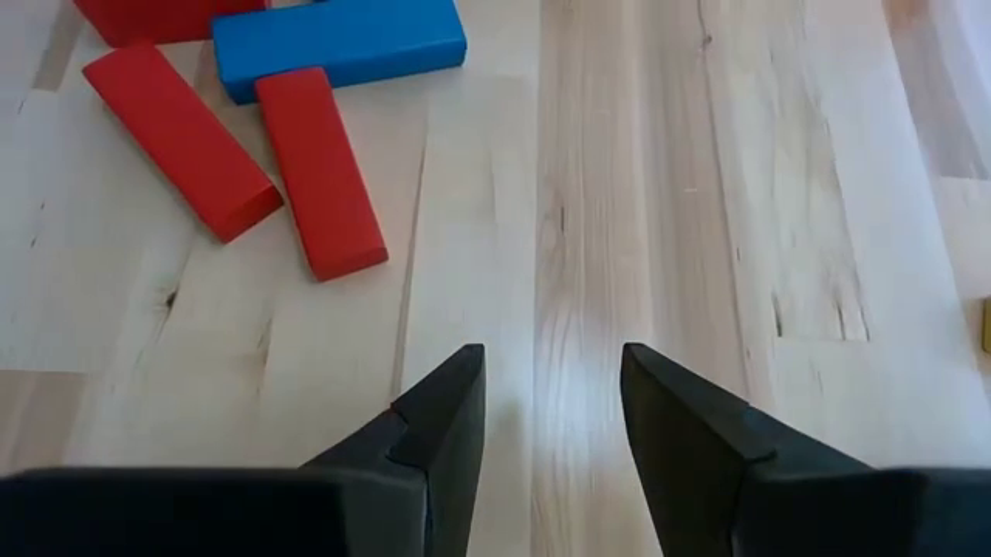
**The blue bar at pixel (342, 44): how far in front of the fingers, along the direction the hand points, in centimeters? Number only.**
11

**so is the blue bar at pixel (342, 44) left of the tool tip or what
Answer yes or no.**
Yes.

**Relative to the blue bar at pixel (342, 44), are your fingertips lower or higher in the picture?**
Lower.

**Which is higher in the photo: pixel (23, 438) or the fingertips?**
The fingertips.

